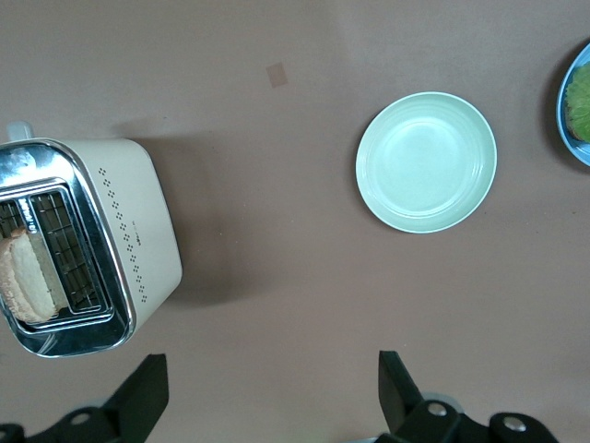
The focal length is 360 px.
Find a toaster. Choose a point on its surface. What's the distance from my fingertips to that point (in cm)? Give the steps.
Where the fingertips would meet: pixel (275, 360), depth ≈ 16.4 cm
Toaster: pixel (87, 197), depth ≈ 37.4 cm
Ahead = object depth − fingertip depth = 37.4 − 16.4 = 21.0 cm
Right of the fingertips ≈ -21.2 cm
Down from the fingertips ≈ -9.1 cm
Distance = √(ahead² + right² + down²) = √(21.0² + (-21.2)² + (-9.1)²) = 31.2 cm
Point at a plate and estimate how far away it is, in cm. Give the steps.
Position in the image: (427, 157)
Opposite edges: (374, 214), (477, 111)
Apparent size = √((477 − 374)² + (214 − 111)²) = 146 px
Physical size ≈ 19.9 cm
Distance = focal length × physical size ÷ apparent size = 360 × 19.9 ÷ 146 = 49.1 cm
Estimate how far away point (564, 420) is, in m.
0.62
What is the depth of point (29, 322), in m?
0.38
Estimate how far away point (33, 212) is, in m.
0.38
